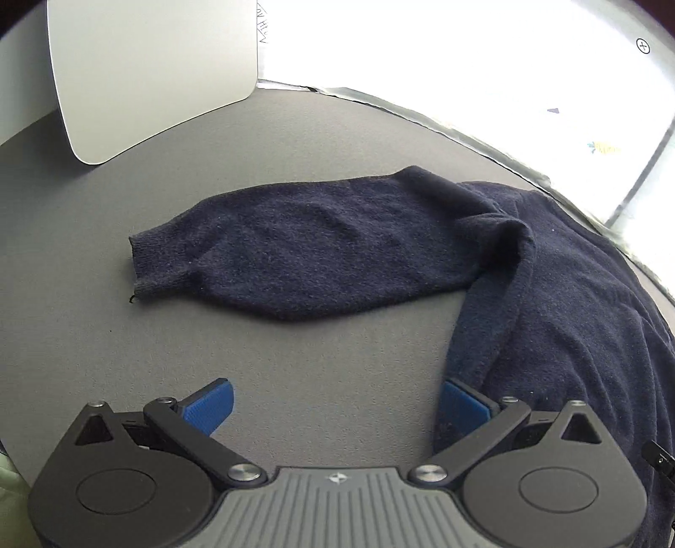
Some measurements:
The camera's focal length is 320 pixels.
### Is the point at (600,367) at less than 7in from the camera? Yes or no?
No.

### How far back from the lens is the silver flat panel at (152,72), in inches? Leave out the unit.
11.7

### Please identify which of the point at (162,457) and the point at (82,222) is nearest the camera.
point at (162,457)

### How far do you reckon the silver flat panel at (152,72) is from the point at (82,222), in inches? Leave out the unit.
9.6

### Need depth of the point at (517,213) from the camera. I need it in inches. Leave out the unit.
14.5

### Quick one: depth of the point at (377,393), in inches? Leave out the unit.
8.5

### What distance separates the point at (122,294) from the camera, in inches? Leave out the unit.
8.9

